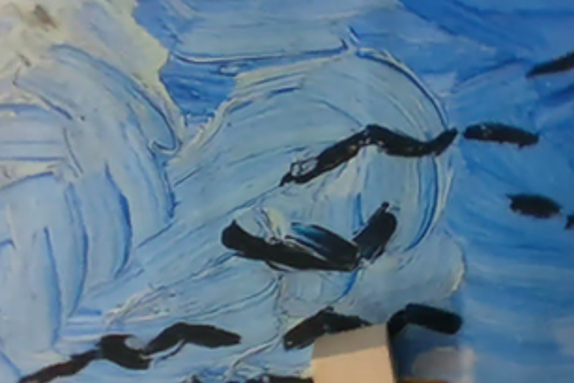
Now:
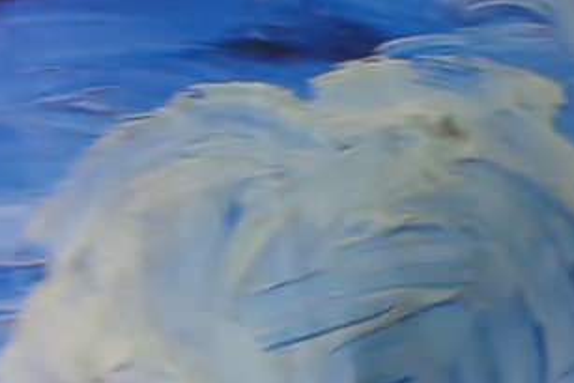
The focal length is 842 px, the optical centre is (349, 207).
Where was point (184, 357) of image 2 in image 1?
out of view
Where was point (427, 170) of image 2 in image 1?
[22, 54]
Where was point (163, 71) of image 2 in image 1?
out of view
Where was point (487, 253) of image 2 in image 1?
[76, 131]
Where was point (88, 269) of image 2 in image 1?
out of view
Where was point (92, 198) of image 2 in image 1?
out of view
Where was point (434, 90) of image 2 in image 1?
out of view
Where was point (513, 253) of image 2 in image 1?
[99, 132]
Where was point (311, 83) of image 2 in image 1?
out of view
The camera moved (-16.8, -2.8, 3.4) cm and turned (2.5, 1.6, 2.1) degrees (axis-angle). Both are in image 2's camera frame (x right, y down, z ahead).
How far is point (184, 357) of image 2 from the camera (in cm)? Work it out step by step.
In image 1: out of view, so can't triangulate
Depth by eye ≈ 30.3 cm
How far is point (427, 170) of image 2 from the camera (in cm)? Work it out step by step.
In image 1: (22, 54)
Lens distortion: small
With the camera's turn undone = (22, 54) rotated by (-2.5, -1.6, -2.1) degrees = (-8, 103)
Parallax in x = -8 - 427 = -435 px
Pixels from centre = -8 - 349 = -357 px
Depth = (focal length × move right - pixels from centre × move ahead) / parallax = (842 × (-16.8) - (-357) × 3.4) / (-435) = (-14145.6 - (-1213.8)) / (-435) = -12931.8 / (-435) = 29.7 cm
